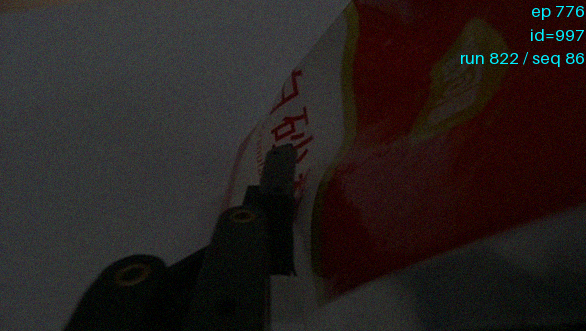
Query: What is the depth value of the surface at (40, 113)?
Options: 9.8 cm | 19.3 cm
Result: 19.3 cm
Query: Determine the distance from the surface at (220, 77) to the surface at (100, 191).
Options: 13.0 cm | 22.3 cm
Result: 13.0 cm
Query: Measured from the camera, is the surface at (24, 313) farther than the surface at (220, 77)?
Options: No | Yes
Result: No
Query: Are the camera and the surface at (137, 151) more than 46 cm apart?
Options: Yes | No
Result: No
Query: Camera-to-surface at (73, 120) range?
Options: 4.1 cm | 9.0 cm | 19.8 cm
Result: 19.8 cm
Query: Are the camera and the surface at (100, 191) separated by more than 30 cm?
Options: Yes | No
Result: No
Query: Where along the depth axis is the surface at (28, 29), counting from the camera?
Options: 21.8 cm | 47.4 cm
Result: 21.8 cm
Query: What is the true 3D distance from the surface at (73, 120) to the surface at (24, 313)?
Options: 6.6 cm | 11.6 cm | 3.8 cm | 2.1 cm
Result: 11.6 cm
